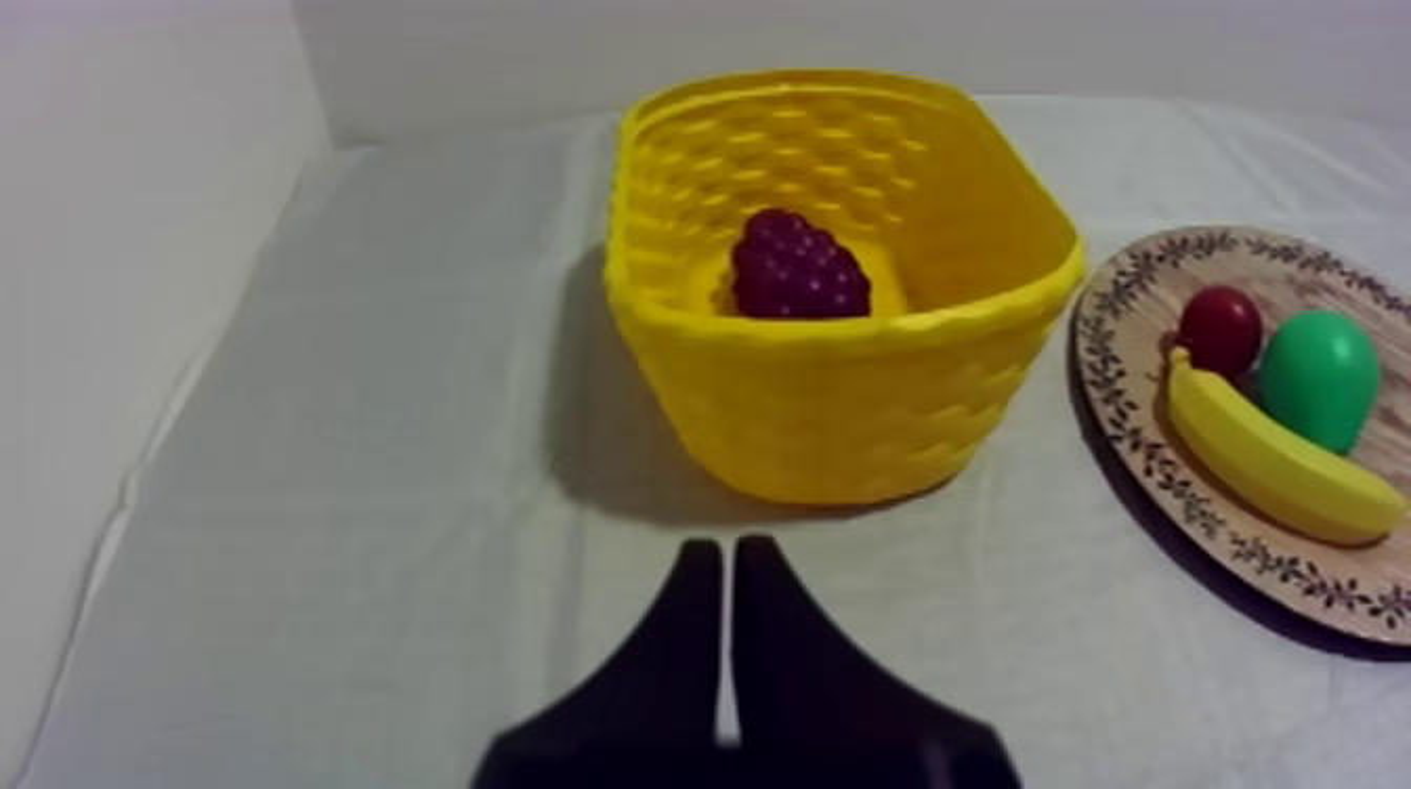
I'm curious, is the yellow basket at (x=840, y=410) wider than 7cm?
yep
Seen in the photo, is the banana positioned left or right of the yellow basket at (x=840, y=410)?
right
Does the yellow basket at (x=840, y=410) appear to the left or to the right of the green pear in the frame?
left
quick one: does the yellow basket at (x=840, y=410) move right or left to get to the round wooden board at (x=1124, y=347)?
right
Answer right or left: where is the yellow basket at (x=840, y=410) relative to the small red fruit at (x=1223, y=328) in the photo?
left
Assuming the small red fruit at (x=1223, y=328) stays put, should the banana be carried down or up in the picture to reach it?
up
